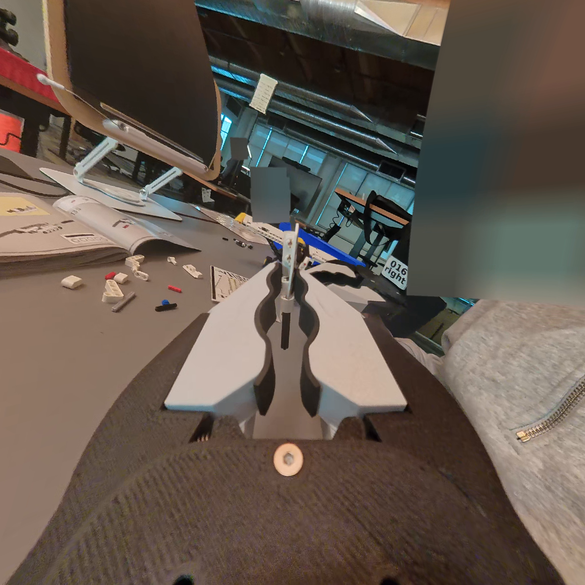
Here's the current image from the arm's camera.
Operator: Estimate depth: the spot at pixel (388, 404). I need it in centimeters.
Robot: The spot at pixel (388, 404) sits about 6.4 cm away.
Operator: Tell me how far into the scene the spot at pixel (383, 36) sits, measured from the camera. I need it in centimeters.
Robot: Close to 231.0 cm.
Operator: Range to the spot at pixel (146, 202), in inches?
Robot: About 23.8 in.
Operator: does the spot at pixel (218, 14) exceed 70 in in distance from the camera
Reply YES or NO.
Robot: YES
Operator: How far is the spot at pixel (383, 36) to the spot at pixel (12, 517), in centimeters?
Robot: That's roughly 347.6 cm.
